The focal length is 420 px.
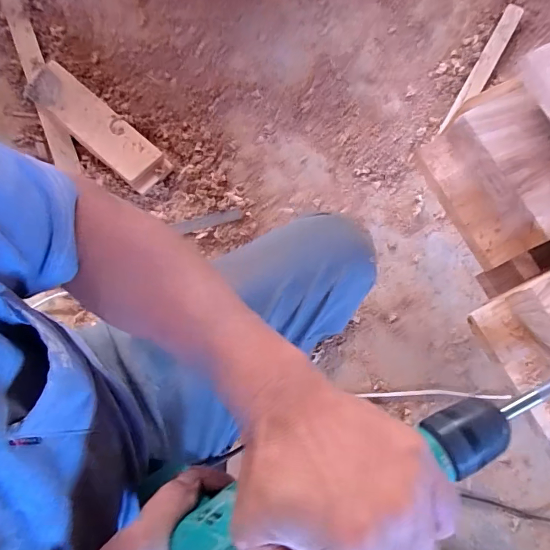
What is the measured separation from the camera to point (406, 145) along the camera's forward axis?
105.7 centimetres

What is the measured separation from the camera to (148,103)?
1.063 metres

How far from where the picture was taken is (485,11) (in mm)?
1203

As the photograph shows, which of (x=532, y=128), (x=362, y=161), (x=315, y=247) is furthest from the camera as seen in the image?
(x=362, y=161)

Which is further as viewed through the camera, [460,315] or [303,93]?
[303,93]

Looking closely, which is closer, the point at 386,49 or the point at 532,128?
the point at 532,128

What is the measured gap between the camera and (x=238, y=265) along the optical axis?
1.515 ft

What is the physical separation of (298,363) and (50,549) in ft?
0.689

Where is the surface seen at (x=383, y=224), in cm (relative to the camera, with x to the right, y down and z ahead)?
(26.3, -12.3, 100.6)

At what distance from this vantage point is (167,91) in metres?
1.090

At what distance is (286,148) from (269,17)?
1.360 ft

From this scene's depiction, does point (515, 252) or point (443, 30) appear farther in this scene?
point (443, 30)

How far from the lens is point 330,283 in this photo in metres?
0.456

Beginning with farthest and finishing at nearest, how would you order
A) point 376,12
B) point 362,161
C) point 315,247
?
point 376,12, point 362,161, point 315,247

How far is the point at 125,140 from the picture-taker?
99.6cm

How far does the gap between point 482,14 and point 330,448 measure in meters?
1.413

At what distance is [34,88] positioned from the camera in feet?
3.373

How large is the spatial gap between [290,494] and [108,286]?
184mm

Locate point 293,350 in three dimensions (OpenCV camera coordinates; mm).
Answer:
(12, 49, 270)

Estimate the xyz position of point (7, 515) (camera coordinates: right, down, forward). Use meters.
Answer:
(-0.159, 0.143, 0.245)

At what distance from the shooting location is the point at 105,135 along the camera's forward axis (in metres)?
0.998

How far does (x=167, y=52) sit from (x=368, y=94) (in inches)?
21.61

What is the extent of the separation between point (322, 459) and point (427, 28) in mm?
1309
